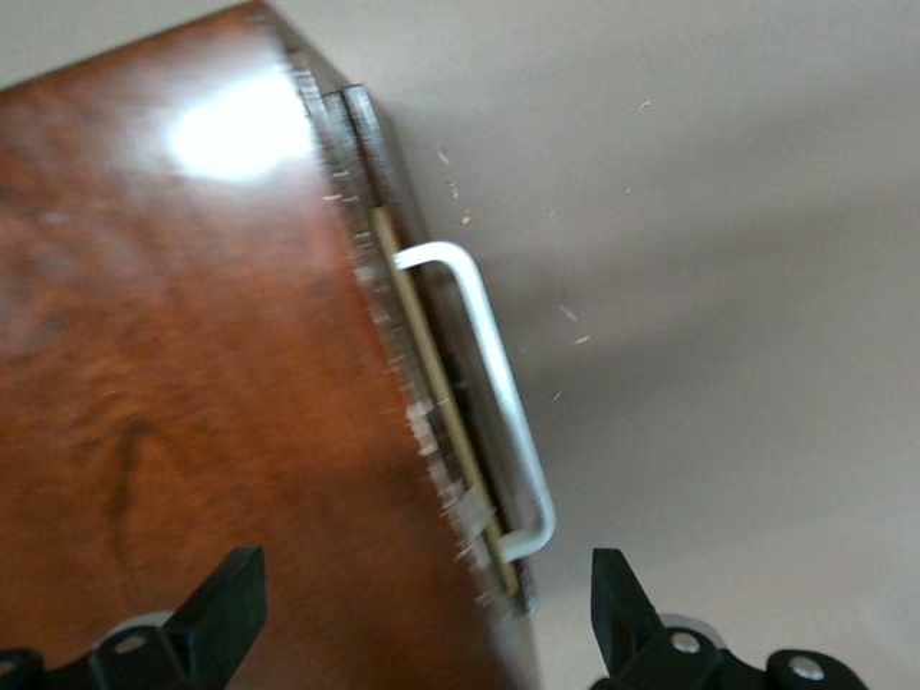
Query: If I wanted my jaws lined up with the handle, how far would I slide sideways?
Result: Right by 4.0 centimeters
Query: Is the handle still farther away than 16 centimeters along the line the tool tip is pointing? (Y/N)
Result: N
